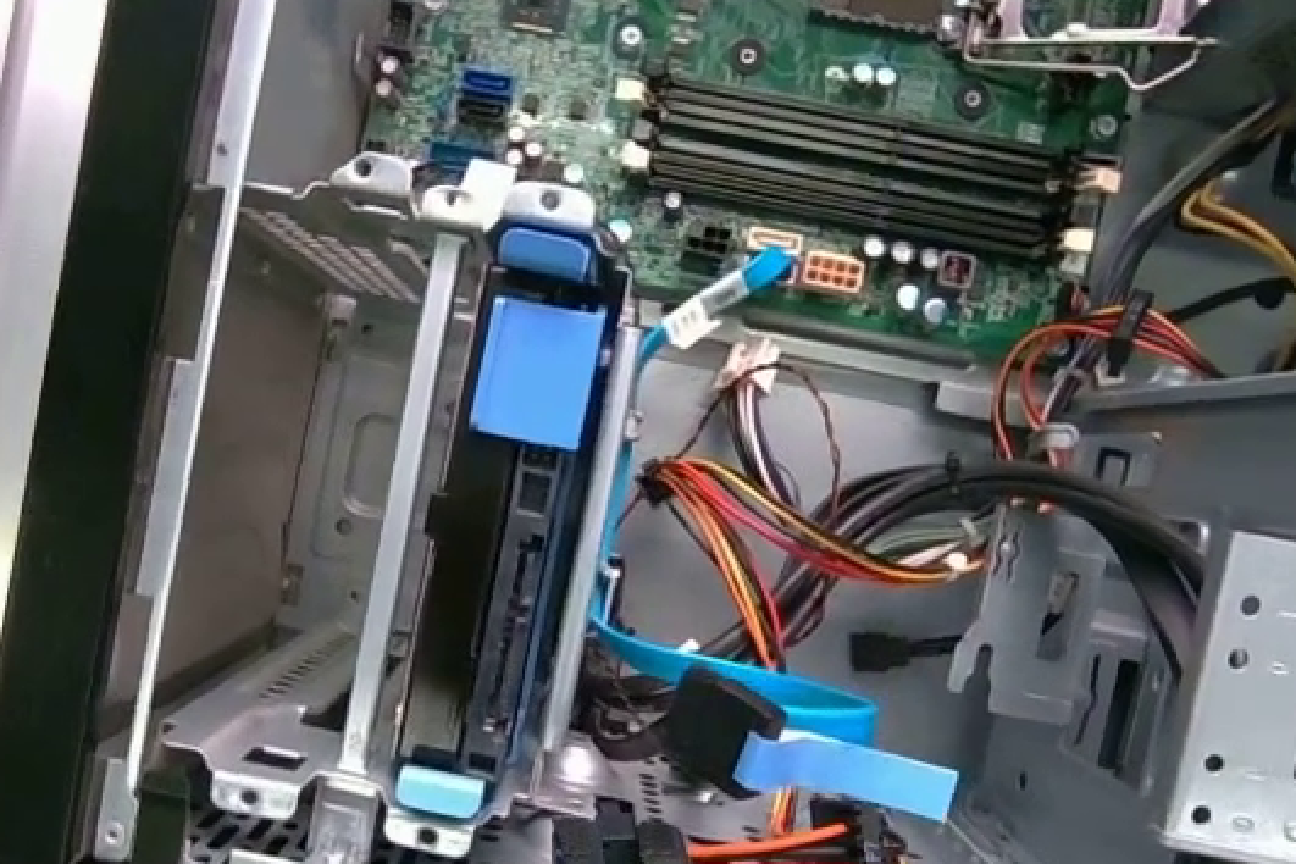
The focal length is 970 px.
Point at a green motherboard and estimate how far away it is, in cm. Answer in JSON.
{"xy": [684, 54], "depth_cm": 31.9}
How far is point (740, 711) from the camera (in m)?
0.14
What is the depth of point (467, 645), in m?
0.19
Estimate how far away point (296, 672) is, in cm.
26.4
